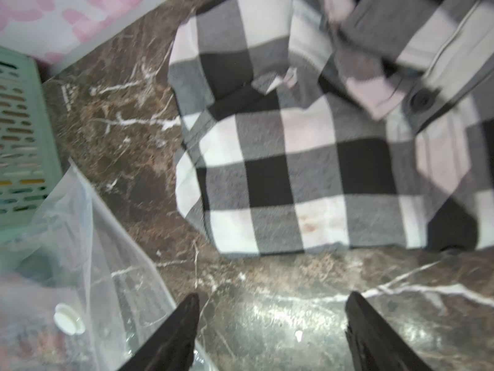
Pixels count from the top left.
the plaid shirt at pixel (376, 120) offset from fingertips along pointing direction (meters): 0.081
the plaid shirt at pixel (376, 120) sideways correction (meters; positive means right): 0.069
